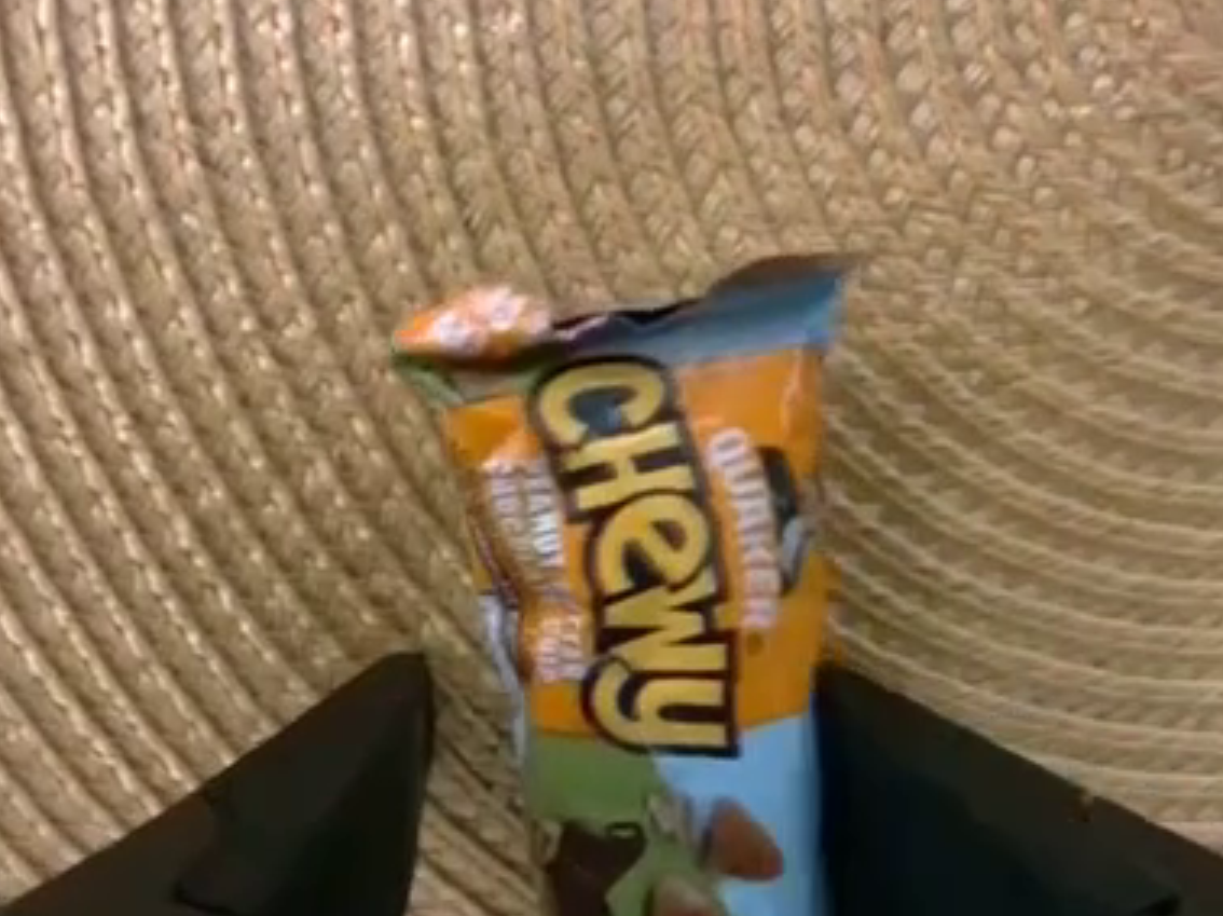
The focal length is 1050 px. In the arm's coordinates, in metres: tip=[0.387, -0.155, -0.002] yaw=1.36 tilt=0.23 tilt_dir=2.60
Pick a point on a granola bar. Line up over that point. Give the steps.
Granola bar: at (629, 542)
Going straight down, the gripper lands at: (629, 714)
Offset right in the image ≈ -0.004 m
Offset up in the image ≈ 0.023 m
Image right, in the arm's axes = (cos(yaw), sin(yaw)) = (cos(1.36), sin(1.36)) = (0.209, 0.978)
Image up, in the arm's axes = (-sin(yaw), cos(yaw)) = (-0.978, 0.209)
Move = offset right × image right + offset up × image up = -0.004 × (0.209, 0.978) + 0.023 × (-0.978, 0.209) = (-0.023, 0.001) m
Target = tip + move = (0.387, -0.155) + (-0.023, 0.001) = (0.364, -0.154) m
Distance to move = √((-0.023)² + 0.001²) = 0.023 m
Lined up already (within 0.02 m)? 0.023 ≥ 0.02, so no
